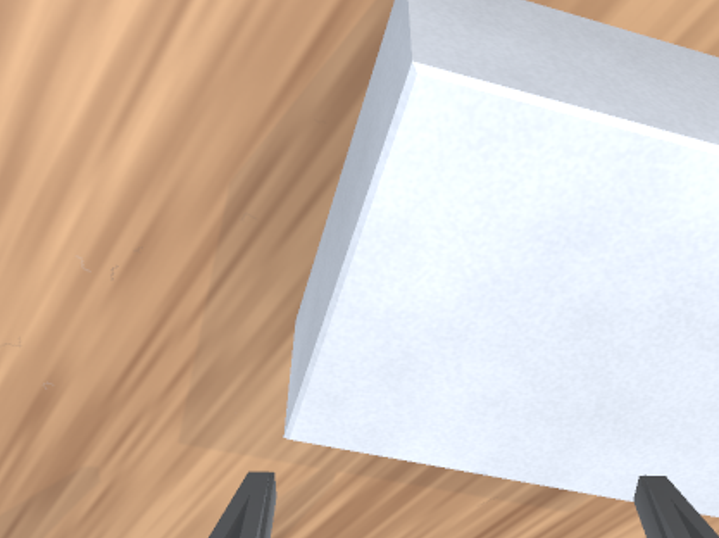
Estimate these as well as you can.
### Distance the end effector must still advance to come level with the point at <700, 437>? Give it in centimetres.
2.2 centimetres forward.

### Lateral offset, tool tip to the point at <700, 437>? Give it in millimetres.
That's 41 millimetres right.

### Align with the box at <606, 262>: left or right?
Right, I think.

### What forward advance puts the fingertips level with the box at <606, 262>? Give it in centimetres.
Around 1.5 centimetres forward.

